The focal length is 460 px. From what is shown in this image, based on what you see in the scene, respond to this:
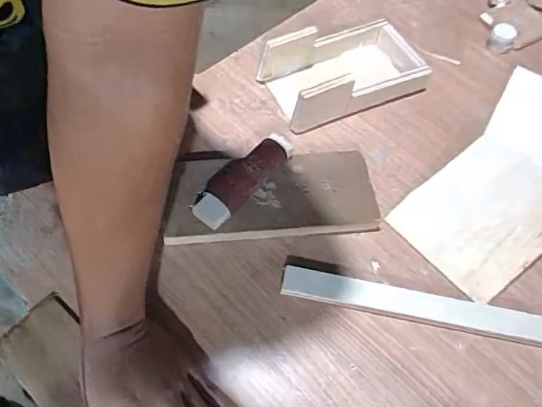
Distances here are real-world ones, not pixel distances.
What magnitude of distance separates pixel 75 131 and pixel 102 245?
84 millimetres

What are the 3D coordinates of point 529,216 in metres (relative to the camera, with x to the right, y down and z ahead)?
(0.266, 0.017, 0.509)

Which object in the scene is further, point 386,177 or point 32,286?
point 386,177

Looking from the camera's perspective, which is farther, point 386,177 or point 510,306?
point 386,177

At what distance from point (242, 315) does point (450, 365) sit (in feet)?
0.68

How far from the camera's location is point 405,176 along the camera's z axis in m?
0.55

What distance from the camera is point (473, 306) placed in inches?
18.95

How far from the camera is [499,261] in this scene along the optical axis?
0.49 m

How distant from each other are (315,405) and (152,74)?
1.047ft

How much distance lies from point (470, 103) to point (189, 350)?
1.539 ft

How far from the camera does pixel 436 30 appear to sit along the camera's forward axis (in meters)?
0.70

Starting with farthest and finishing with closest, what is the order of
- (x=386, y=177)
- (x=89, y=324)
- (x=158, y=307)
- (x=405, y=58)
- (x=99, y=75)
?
(x=405, y=58), (x=386, y=177), (x=158, y=307), (x=89, y=324), (x=99, y=75)

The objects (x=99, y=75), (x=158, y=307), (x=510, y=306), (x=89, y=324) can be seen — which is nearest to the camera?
(x=99, y=75)

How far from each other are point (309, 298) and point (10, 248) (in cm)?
31.5

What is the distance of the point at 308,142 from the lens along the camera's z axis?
22.16 inches

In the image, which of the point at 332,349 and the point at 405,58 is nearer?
the point at 332,349

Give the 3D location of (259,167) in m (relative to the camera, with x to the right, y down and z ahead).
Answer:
(-0.014, -0.036, 0.499)

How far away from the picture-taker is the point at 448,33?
694 mm

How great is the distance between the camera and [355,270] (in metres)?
0.48

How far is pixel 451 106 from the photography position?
24.78 inches

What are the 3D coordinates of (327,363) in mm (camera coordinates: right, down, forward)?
(53, 154, 431)

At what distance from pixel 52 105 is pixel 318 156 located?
33.1 cm

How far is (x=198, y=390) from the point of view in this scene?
0.38 meters
